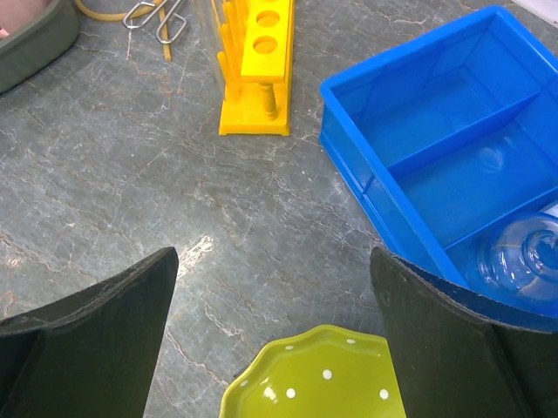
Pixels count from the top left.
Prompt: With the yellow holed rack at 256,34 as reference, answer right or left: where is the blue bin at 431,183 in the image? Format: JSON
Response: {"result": "right"}

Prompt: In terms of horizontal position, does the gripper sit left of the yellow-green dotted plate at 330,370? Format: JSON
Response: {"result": true}

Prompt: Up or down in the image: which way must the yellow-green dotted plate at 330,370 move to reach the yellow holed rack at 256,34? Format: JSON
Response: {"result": "up"}

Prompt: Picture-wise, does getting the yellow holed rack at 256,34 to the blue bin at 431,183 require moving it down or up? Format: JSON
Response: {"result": "down"}

